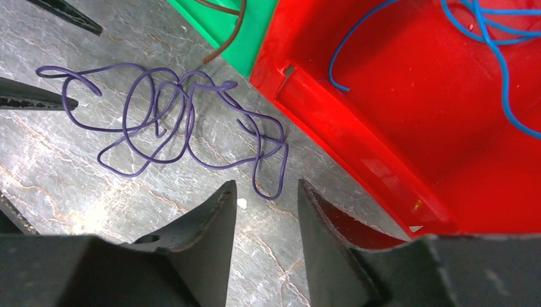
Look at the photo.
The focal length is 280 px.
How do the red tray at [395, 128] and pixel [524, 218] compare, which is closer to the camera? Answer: Pixel [524, 218].
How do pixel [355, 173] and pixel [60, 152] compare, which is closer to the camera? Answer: Pixel [355, 173].
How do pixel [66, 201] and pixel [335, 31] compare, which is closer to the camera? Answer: Pixel [335, 31].
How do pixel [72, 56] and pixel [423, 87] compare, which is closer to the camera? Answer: Pixel [423, 87].
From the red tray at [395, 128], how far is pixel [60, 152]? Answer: About 226 millimeters.
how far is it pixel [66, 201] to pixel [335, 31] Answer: About 221 millimeters.
